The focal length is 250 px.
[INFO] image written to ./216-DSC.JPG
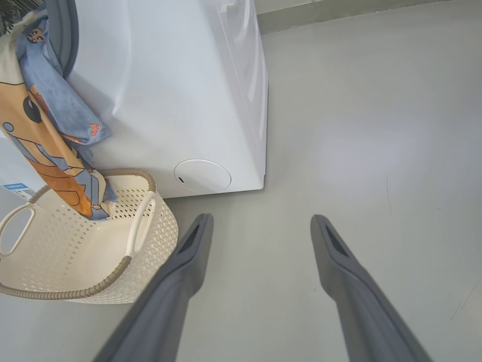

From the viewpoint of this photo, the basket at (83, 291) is 316 millimetres away.
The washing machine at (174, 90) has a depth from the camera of 309 millimetres.
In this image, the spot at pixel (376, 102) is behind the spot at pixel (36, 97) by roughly 232 millimetres.
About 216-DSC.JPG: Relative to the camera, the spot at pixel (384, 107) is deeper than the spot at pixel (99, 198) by 106 millimetres.
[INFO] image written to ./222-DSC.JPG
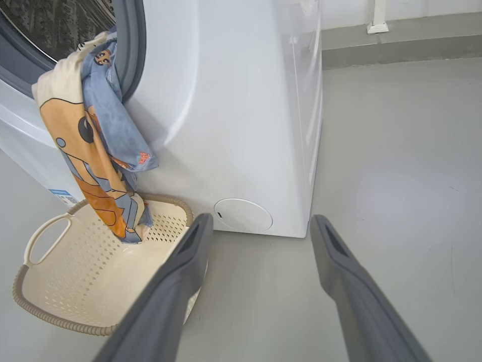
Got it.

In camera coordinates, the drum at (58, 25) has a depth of 454 millimetres.
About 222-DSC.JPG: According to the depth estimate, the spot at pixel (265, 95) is 237 millimetres from the camera.
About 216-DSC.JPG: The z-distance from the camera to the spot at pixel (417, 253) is 349 millimetres.
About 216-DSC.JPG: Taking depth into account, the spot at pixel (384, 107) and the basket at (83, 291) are 645 millimetres apart.
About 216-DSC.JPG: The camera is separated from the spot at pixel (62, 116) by 328 millimetres.
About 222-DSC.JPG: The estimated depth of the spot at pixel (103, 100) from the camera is 303 millimetres.
